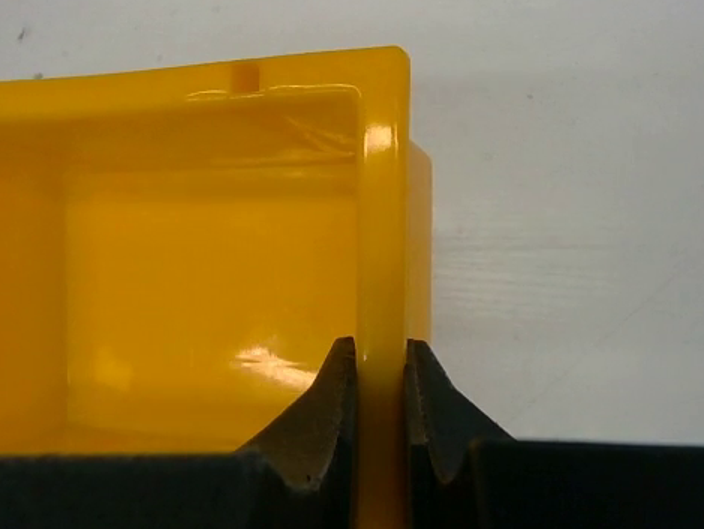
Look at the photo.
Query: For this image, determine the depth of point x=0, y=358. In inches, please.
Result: Approx. 7.4 in
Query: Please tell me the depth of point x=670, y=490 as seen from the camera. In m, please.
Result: Approx. 0.032 m
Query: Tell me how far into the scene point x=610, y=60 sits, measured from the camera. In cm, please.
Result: Approx. 29.6 cm
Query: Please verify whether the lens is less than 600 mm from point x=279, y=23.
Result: Yes
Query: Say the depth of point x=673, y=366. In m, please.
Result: Approx. 0.284 m
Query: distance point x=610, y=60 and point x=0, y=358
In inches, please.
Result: Approx. 11.7 in
